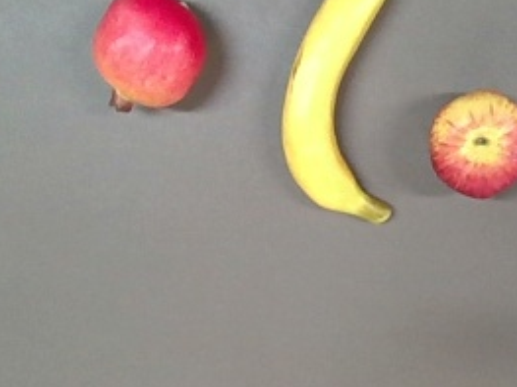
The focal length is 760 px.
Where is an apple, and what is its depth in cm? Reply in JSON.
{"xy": [482, 140], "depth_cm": 50.5}
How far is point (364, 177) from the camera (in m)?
0.583
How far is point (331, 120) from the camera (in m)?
0.548
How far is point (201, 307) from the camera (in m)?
0.617
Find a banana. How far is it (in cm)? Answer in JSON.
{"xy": [337, 28], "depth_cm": 52.5}
